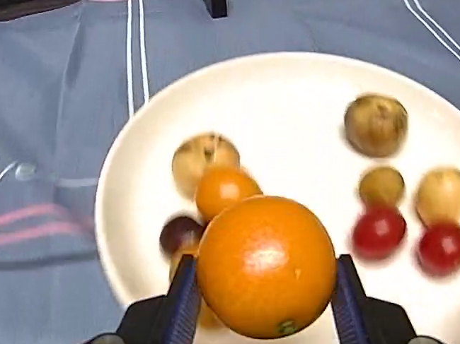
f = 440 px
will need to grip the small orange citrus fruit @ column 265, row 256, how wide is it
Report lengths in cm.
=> 3.5 centimetres.
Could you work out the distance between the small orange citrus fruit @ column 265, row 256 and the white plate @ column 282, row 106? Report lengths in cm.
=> 22.7 centimetres.
